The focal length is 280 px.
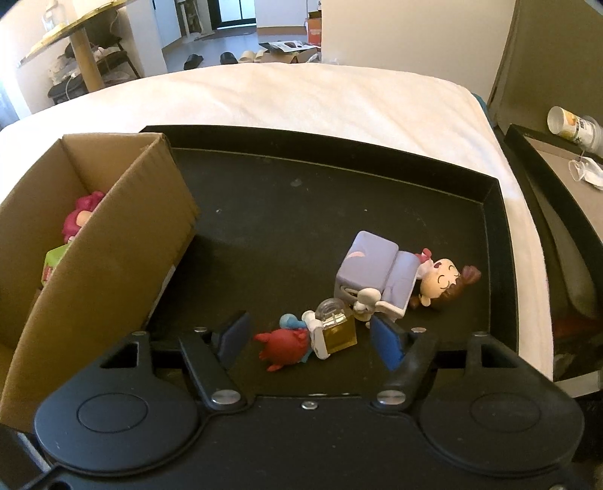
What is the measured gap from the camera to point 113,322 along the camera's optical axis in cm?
12.5

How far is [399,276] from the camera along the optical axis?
14.9 centimetres

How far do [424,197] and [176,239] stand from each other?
0.669 feet

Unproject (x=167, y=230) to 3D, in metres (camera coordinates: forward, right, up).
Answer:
(0.163, -0.090, 0.013)

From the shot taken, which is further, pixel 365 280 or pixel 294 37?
pixel 294 37

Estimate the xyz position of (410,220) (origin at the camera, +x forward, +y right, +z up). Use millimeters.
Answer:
(219, 81, 24)

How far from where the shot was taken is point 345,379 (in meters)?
0.153

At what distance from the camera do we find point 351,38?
39.81 inches

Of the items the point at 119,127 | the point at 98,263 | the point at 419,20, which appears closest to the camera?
the point at 98,263

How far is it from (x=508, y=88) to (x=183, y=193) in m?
0.566

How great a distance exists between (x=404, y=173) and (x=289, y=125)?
0.146 metres

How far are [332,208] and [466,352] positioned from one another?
0.556ft

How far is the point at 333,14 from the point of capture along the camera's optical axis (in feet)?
3.037

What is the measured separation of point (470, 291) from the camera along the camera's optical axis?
182 millimetres

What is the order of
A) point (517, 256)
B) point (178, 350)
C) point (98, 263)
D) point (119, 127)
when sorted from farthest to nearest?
point (119, 127), point (517, 256), point (98, 263), point (178, 350)

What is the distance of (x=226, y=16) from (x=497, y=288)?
3303mm

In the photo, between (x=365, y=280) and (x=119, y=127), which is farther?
(x=119, y=127)

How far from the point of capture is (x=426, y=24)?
86.4 centimetres

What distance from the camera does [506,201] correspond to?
0.216m

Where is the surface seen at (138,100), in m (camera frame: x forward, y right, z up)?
(0.394, -0.317, 0.277)

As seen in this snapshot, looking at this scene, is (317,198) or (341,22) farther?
(341,22)

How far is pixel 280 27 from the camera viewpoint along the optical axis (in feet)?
6.019

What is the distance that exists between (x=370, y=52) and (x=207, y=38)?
6.452ft
